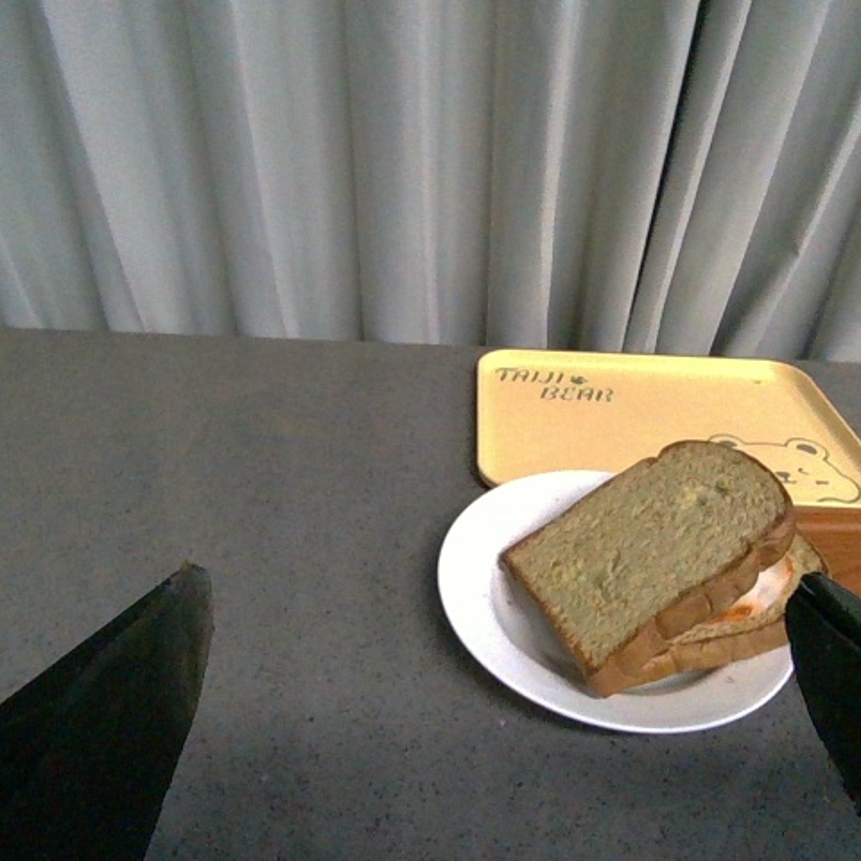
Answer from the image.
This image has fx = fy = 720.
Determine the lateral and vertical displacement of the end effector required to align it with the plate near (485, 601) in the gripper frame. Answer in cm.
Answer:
Right by 2.3 centimeters, then down by 21.2 centimeters
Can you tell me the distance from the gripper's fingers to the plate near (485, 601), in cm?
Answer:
Approximately 31.2 centimeters
